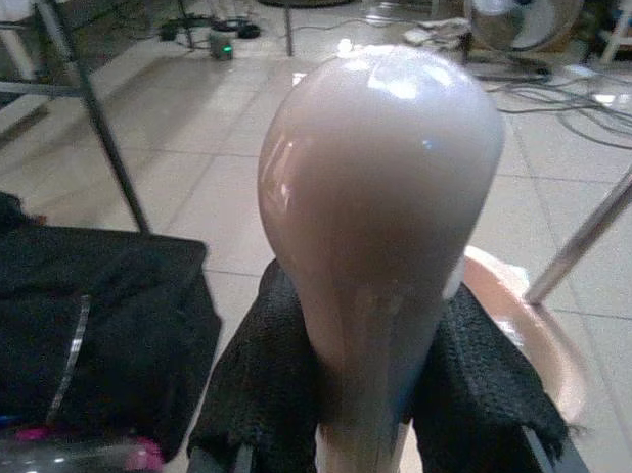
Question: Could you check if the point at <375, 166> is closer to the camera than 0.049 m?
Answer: No.

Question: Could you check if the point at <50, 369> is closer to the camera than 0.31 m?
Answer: No.

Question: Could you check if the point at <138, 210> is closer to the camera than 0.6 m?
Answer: No.

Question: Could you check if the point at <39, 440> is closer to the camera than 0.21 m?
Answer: No.

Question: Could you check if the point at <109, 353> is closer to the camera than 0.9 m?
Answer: Yes.

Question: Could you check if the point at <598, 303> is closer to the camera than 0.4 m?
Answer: No.

